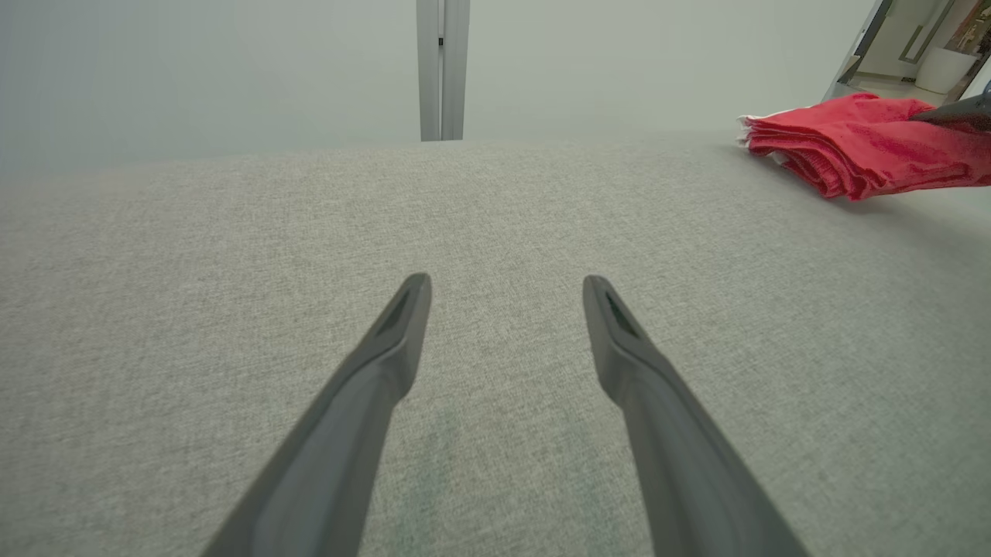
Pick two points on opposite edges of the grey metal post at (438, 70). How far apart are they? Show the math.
Real size ≈ 7.5 cm
Edge pixels: (419, 70), (466, 70)
Size in pixels = 466 - 419 = 47 px
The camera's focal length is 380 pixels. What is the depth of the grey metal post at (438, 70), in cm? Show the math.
Distance from the camera = focal length × real size / size in pixels = 380 × 7.5 / 47 = 60.6 cm
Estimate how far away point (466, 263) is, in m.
0.203
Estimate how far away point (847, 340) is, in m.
0.191
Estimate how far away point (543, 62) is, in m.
0.642
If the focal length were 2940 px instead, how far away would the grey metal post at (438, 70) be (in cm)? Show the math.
Distance from the camera = focal length × real size / size in pixels = 2940 × 7.5 / 47 = 469.1 cm
